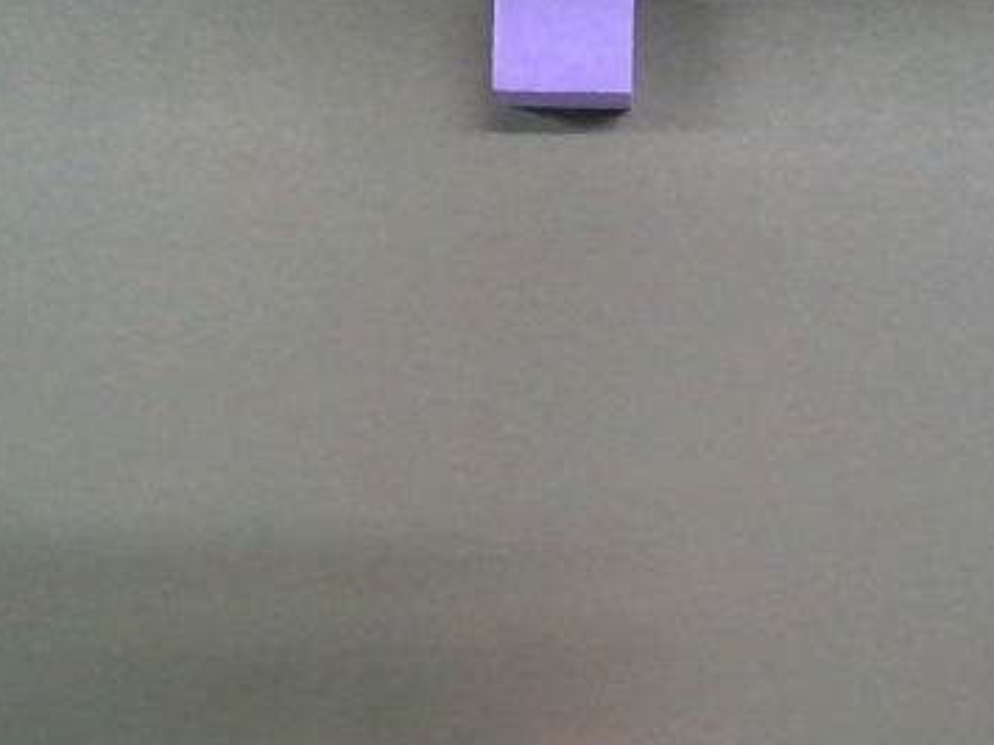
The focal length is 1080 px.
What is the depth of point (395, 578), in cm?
57.3
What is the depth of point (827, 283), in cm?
53.7
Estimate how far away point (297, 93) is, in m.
0.532
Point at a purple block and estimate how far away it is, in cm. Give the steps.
Pixel: (565, 4)
Endpoints: (495, 29), (632, 29)
Span in pixels = 632 - 495 = 137 px
Physical span ≈ 6.0 cm
Distance from the camera = focal length × physical span / span in pixels = 1080 × 6.0 / 137 = 47.3 cm
